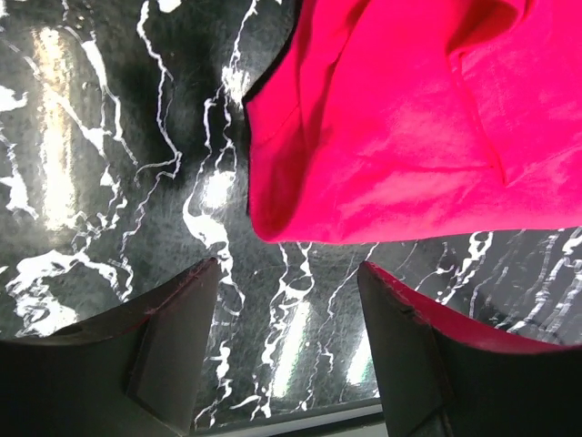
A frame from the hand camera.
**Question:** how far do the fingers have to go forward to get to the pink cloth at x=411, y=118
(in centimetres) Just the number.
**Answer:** 8.3

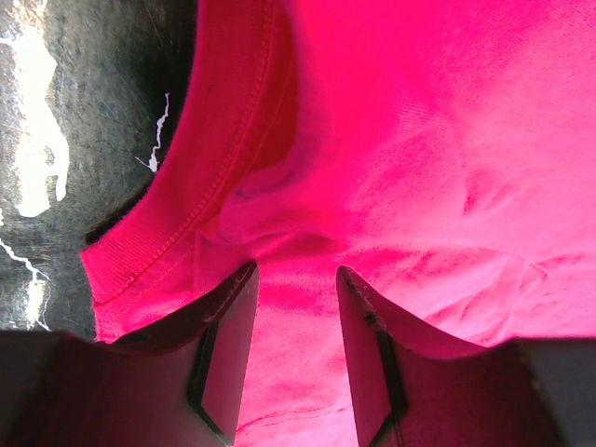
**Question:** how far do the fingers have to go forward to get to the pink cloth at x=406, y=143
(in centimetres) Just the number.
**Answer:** 2.9

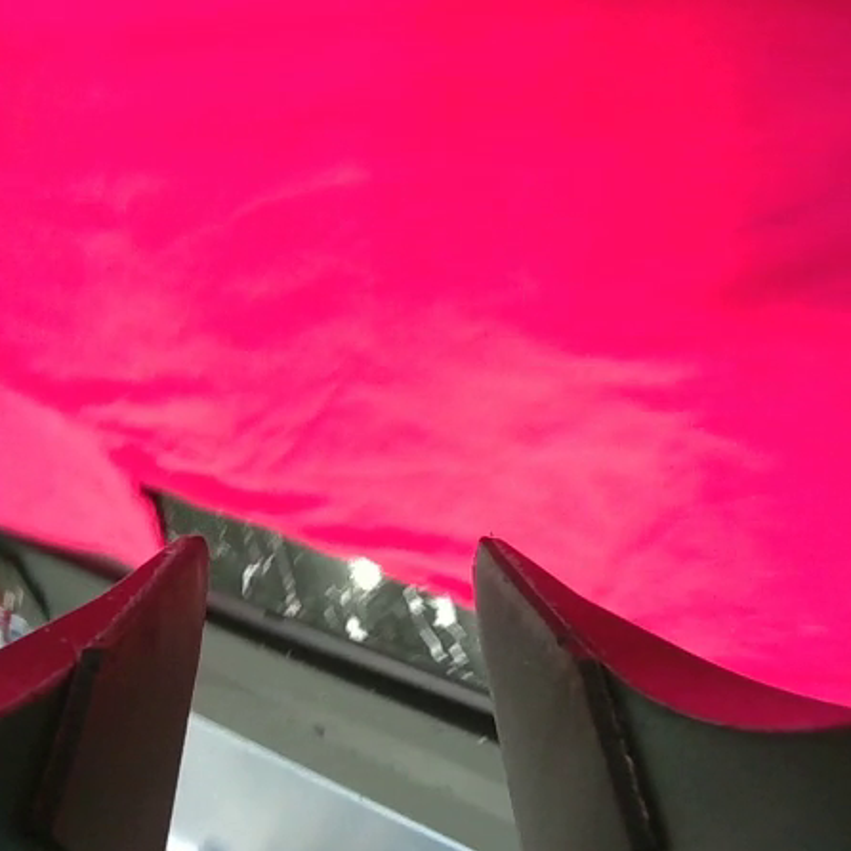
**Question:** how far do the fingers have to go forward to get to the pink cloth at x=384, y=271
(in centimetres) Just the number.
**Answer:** 9.0

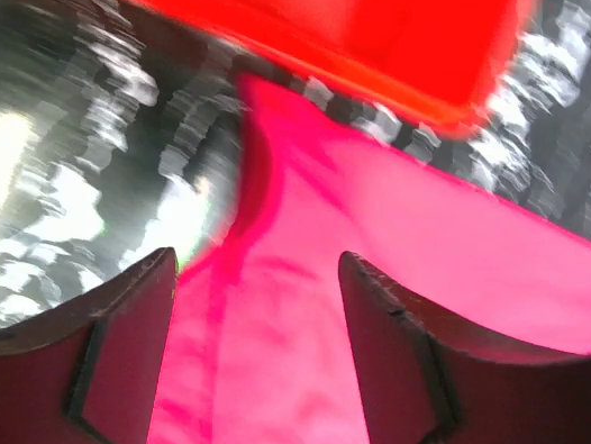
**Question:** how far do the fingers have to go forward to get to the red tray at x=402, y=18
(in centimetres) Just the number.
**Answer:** 17.9

